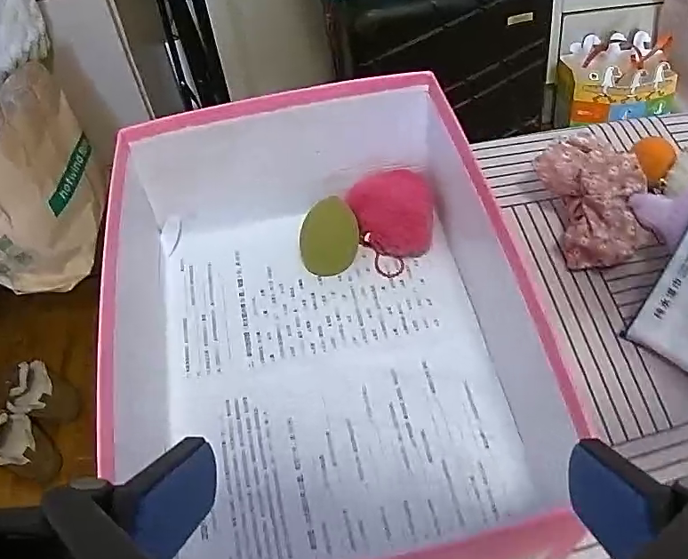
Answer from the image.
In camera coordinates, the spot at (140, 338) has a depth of 36.5 cm.
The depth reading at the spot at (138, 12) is 123.2 cm.
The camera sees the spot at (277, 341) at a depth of 41.6 cm.
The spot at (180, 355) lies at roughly 41.5 cm from the camera.
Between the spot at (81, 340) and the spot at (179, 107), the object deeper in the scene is the spot at (179, 107).
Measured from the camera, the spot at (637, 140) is 50.5 cm away.
